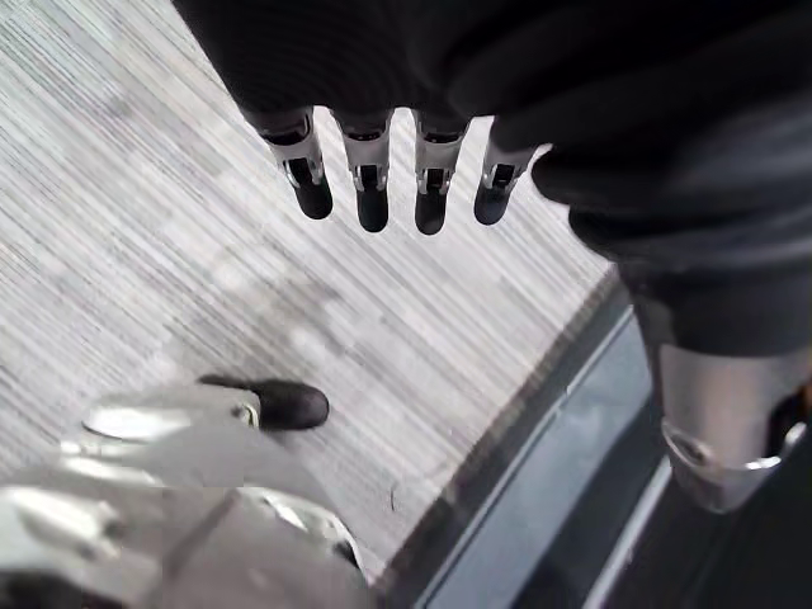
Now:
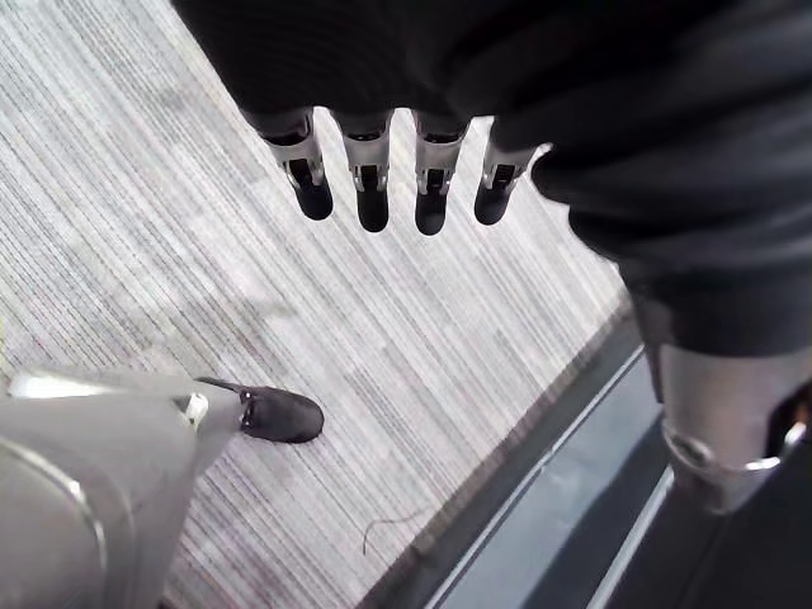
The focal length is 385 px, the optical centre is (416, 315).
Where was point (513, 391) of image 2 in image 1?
[526, 337]
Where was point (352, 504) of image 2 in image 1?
[375, 471]
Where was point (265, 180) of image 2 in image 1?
[228, 170]
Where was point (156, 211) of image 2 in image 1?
[128, 224]
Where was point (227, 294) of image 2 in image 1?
[214, 292]
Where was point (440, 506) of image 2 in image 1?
[464, 458]
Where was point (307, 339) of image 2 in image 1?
[301, 321]
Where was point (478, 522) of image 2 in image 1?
[500, 471]
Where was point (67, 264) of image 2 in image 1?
[58, 292]
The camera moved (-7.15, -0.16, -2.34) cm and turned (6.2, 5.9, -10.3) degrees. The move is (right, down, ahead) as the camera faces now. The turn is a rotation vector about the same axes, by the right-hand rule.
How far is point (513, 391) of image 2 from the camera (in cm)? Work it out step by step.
Same point in image 1: (526, 337)
Lens distortion: small
With the camera's turn undone = (526, 337) rotated by (-6.2, -5.9, 10.3) degrees = (476, 394)
Disparity in x = 476 - 513 = -37 px
Pixels from centre = 476 - 416 = 60 px
Depth = (focal length · move right - pixels from centre · move ahead) / disparity = (385 · (-7.15) - 60 · (-2.34)) / (-37) = (-2752.75 - (-140.4)) / (-37) = -2612.35 / (-37) = 70.6 cm
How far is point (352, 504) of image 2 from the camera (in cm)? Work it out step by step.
Same point in image 1: (375, 471)
Lens distortion: small
With the camera's turn undone = (375, 471) rotated by (-6.2, -5.9, 10.3) degrees = (298, 511)
Disparity in x = 298 - 352 = -54 px
Pixels from centre = 298 - 416 = -118 px
Depth = (focal length · move right - pixels from centre · move ahead) / disparity = (385 · (-7.15) - (-118) · (-2.34)) / (-54) = (-2752.75 - 276.12) / (-54) = -3028.87 / (-54) = 56.1 cm
